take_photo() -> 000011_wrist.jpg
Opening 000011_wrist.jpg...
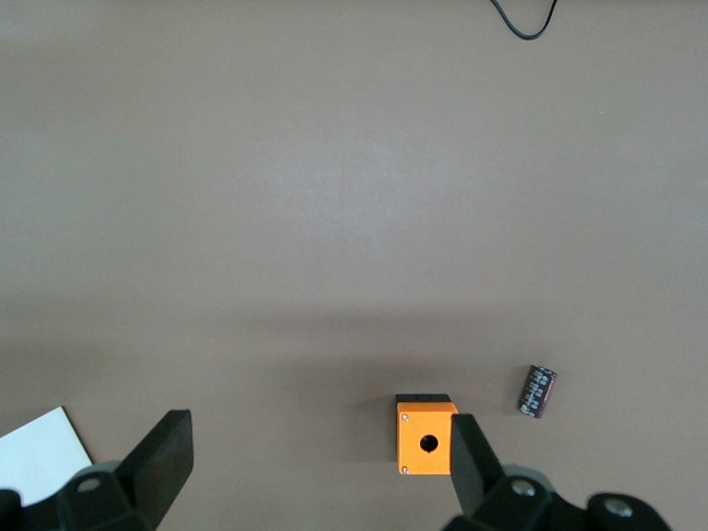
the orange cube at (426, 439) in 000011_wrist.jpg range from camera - 53 centimeters.
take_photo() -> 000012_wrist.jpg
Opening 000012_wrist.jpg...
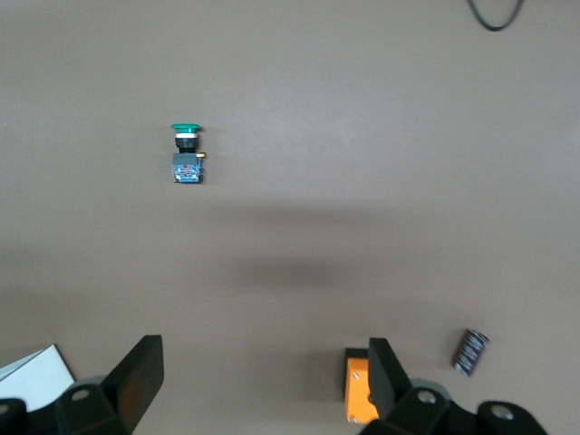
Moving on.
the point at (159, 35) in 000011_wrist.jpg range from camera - 56 centimeters.
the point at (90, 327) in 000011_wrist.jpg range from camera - 59 centimeters.
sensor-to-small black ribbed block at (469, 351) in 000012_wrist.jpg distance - 51 centimeters.
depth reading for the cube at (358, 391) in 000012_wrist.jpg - 48 centimeters.
